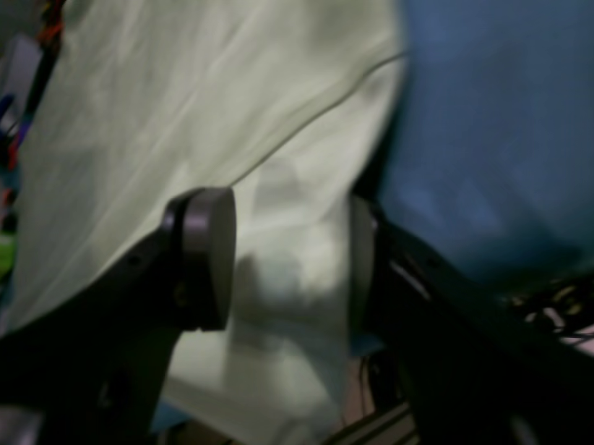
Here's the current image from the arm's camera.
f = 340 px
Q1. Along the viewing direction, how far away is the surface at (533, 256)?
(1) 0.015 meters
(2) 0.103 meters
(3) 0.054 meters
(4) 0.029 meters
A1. 2

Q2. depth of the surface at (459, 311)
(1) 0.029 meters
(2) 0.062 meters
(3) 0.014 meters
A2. 2

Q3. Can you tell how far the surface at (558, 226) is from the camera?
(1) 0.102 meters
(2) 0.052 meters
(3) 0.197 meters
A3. 1

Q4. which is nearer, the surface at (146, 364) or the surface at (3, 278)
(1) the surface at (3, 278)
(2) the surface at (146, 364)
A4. 2

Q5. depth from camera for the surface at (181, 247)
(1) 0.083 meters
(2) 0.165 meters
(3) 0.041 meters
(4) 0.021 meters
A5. 1

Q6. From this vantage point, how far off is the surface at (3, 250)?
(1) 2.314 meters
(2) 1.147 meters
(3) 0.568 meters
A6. 3

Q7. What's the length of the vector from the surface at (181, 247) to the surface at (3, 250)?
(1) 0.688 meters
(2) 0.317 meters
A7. 1

